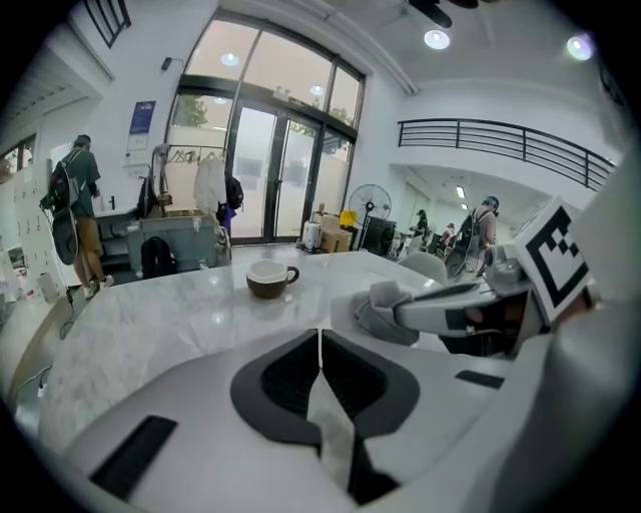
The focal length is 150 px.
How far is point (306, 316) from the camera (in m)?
0.314
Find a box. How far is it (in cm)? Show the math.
Location: (337, 240)
Endpoints: (322, 238), (350, 243)
Size in pixels = sqrt((350 - 322)^2 + (243 - 238)^2) = 28 px
Physical size ≈ 53.4 cm
Distance from the camera = focal length * physical size / size in pixels = 150 * 53.4 / 28 = 286.1 cm
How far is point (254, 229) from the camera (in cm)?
255.8
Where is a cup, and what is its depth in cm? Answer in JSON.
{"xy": [261, 282], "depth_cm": 30.6}
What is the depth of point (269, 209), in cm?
255.3
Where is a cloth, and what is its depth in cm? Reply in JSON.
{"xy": [375, 305], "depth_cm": 16.7}
